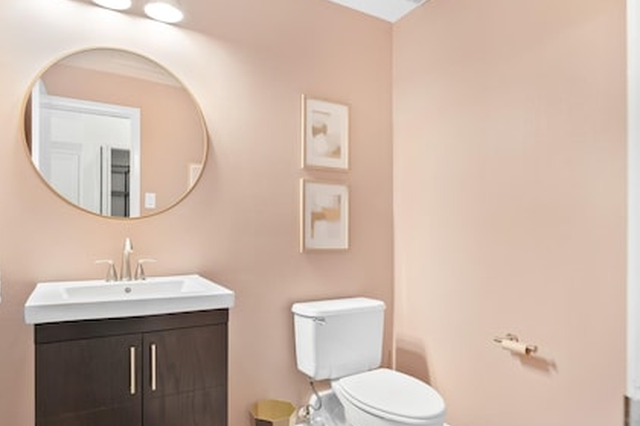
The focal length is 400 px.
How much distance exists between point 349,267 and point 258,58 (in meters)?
1.24

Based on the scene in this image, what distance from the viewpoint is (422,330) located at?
2.28 metres

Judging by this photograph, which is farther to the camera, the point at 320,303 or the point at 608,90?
the point at 320,303

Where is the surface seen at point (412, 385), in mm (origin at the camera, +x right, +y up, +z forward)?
(417, -800, 1825)

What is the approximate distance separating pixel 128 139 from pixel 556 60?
1862 mm

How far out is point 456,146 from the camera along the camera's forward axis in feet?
7.11

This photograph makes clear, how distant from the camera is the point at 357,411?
1676 mm

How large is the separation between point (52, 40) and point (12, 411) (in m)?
1.50

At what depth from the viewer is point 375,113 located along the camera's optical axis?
250 centimetres

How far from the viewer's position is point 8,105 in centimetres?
151

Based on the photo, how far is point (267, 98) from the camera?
2108 mm

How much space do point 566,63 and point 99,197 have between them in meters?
2.02

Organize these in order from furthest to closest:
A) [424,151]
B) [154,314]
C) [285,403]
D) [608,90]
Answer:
[424,151] → [285,403] → [608,90] → [154,314]

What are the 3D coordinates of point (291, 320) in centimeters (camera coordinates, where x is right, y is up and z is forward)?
(-16, -58, 210)

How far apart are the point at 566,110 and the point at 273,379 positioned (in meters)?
1.81

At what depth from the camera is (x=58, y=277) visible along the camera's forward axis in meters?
1.55

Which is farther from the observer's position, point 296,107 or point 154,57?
point 296,107

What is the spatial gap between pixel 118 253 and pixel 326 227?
1.09 metres

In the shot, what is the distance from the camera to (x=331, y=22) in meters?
2.36

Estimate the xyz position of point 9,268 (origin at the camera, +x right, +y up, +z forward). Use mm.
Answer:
(-1209, -219, 1456)

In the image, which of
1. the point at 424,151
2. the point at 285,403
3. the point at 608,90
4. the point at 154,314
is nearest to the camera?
the point at 154,314

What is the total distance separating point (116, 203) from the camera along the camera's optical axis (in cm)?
169

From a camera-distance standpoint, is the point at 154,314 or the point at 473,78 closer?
the point at 154,314
